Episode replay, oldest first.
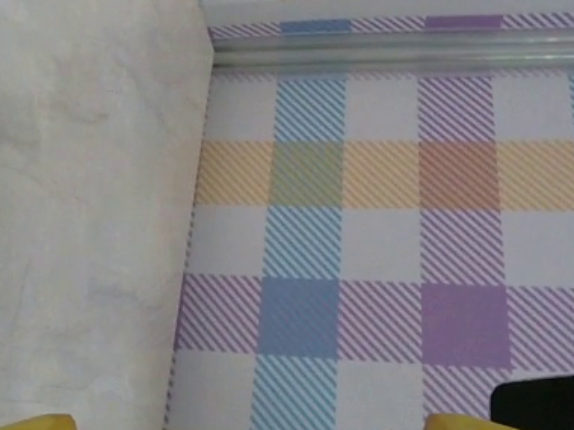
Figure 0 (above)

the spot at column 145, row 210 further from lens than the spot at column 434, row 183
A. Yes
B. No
B
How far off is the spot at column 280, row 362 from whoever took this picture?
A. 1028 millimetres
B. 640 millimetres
B
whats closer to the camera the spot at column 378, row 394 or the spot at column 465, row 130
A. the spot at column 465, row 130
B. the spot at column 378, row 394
B
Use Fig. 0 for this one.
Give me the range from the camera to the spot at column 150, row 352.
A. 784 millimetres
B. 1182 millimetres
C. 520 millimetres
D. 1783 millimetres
C
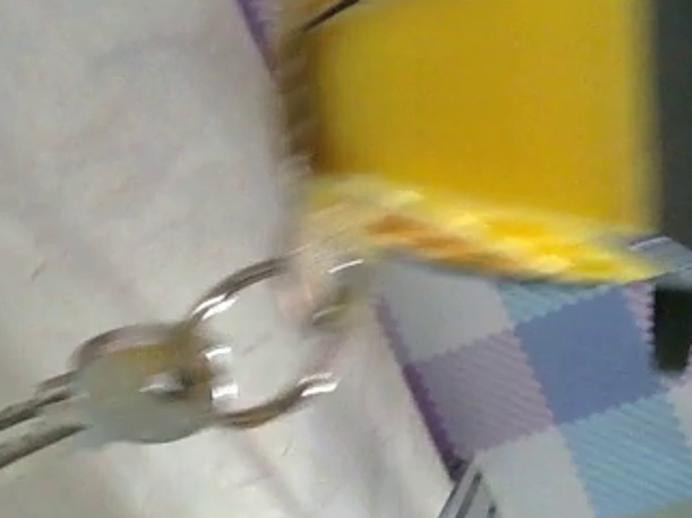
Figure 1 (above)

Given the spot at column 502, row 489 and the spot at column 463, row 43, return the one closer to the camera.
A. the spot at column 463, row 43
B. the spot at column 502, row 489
A
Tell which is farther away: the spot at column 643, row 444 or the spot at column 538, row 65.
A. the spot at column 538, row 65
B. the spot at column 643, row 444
B
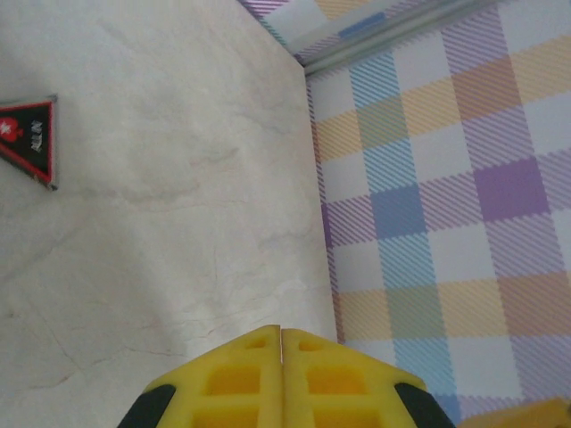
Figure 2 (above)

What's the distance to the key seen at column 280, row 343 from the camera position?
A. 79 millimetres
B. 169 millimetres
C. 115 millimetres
A
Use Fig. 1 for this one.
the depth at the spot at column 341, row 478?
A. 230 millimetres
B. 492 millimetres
B
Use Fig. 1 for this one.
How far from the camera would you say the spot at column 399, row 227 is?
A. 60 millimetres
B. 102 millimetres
B
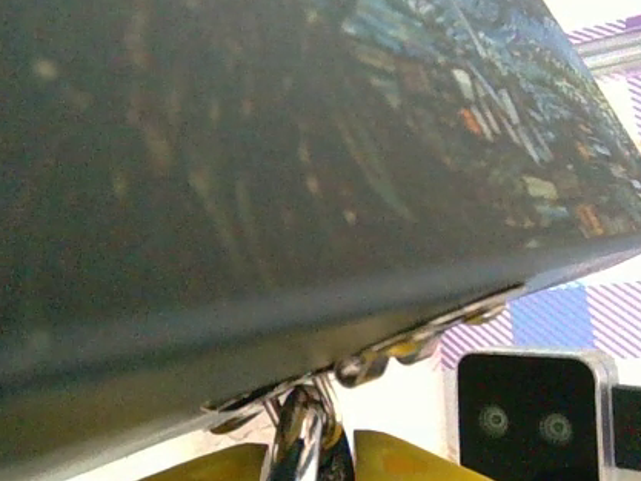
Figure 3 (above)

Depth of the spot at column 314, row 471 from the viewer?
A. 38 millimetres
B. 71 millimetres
B
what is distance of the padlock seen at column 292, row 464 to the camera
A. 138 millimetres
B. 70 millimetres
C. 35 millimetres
B
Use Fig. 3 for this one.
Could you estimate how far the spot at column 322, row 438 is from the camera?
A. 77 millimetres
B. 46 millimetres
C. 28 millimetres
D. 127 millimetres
A
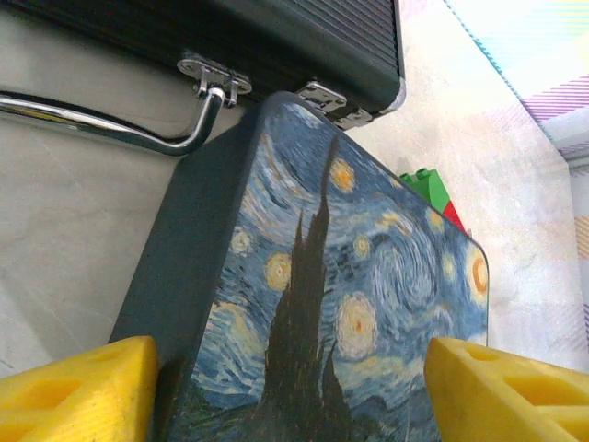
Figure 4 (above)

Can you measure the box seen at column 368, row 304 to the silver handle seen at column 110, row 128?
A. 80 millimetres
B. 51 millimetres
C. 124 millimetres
C
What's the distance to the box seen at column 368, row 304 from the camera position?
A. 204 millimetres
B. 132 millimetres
B
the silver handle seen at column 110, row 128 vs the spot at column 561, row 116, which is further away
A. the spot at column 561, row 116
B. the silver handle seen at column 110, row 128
A
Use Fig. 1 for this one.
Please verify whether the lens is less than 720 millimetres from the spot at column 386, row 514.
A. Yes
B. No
A
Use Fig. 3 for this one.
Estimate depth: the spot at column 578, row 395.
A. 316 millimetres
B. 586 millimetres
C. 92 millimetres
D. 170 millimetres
D
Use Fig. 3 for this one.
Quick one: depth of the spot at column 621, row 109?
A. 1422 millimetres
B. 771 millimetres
B
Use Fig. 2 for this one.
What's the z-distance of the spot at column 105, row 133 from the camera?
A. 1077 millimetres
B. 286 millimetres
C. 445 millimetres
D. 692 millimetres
B
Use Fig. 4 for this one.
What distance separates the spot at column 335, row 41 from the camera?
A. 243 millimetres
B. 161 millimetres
B
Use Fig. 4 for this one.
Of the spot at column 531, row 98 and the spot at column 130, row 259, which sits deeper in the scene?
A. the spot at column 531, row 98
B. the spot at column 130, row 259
A
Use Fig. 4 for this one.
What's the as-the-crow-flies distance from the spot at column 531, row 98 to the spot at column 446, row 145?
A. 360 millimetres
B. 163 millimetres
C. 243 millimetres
A
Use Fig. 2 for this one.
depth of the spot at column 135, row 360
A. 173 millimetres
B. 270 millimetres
B
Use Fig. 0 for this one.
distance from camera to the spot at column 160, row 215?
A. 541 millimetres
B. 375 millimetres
A
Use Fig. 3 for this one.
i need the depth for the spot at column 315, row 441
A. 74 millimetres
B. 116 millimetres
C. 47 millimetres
A
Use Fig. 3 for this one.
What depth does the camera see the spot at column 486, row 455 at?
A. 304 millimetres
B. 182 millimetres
B
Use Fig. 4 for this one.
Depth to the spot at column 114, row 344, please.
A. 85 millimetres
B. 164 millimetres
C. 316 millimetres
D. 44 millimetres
A
